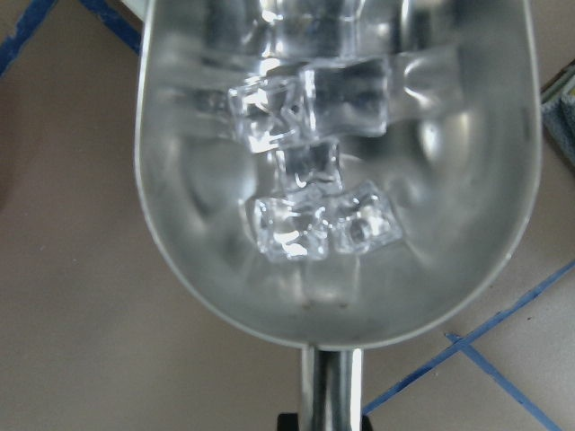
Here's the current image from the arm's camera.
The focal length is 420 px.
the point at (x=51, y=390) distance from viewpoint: 35 cm
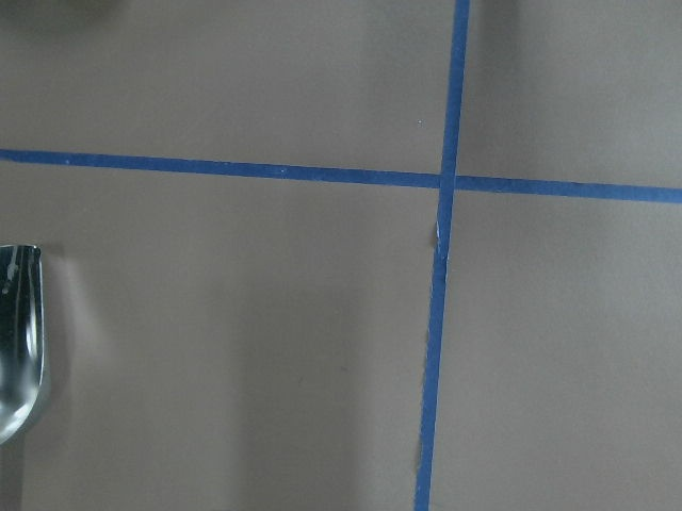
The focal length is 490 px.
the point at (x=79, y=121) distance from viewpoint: 38 cm
